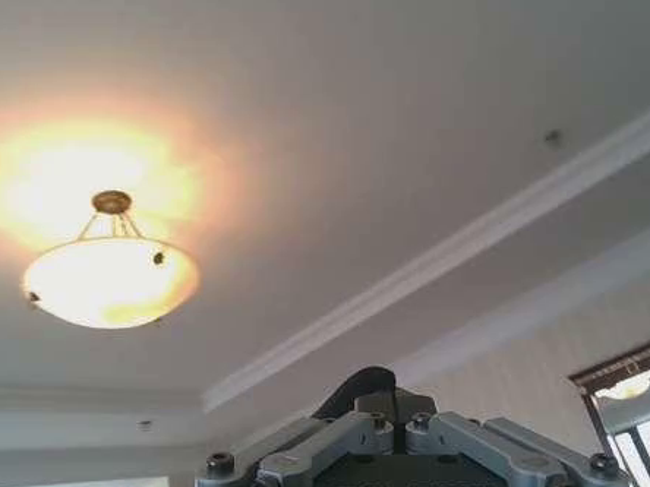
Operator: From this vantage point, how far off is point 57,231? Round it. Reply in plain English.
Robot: In camera coordinates, point 57,231 has a depth of 233 centimetres.
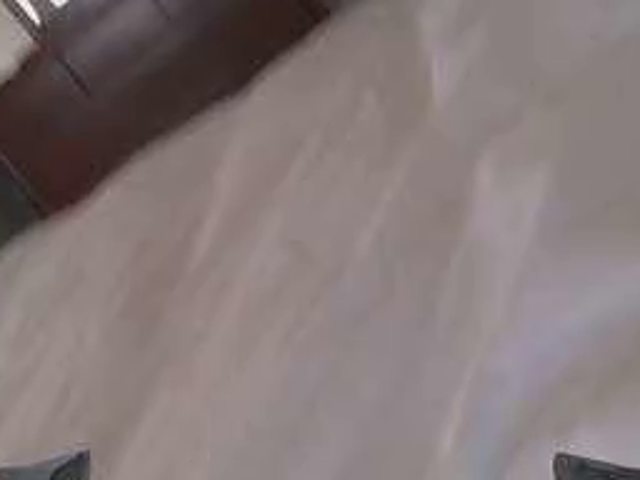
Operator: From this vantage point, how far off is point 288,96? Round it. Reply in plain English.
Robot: In camera coordinates, point 288,96 has a depth of 123 centimetres.
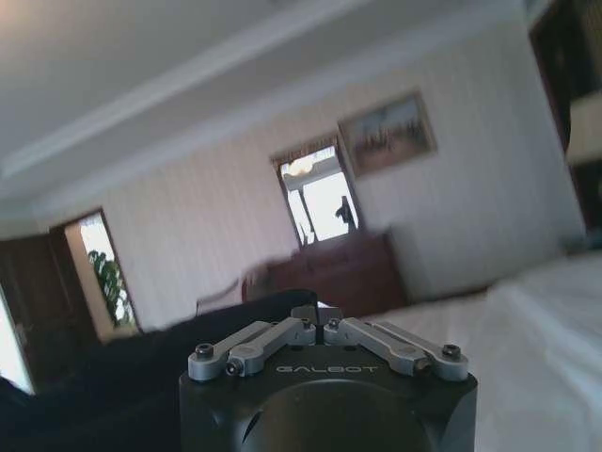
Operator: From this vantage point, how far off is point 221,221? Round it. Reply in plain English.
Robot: In camera coordinates, point 221,221 has a depth of 407 centimetres.
